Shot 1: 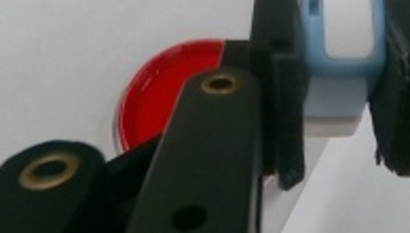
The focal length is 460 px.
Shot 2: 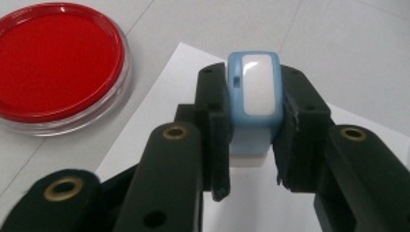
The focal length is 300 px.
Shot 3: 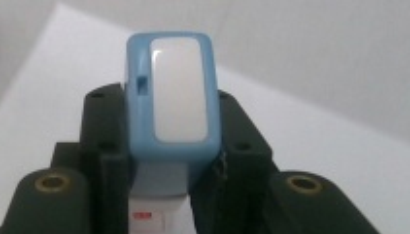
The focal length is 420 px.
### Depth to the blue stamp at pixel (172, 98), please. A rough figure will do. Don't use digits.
four inches

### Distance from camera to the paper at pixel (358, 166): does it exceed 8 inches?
no

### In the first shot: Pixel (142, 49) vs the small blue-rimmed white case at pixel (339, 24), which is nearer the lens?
the small blue-rimmed white case at pixel (339, 24)

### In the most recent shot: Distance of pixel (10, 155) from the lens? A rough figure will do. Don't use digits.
five inches

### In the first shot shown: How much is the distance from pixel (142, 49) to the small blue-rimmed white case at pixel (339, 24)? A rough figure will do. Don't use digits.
six inches

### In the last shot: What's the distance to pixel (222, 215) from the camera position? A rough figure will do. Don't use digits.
three inches

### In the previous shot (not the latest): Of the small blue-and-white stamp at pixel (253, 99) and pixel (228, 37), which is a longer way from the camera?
pixel (228, 37)

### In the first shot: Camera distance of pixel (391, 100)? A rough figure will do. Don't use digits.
three inches

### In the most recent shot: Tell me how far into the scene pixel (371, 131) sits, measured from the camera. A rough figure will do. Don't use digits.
six inches

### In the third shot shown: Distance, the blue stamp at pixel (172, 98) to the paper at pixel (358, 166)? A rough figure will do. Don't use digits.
three inches

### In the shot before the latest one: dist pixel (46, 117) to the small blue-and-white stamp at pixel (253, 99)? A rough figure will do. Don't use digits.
four inches

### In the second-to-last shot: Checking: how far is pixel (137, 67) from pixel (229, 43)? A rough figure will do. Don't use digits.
two inches

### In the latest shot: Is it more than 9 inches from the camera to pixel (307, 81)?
no

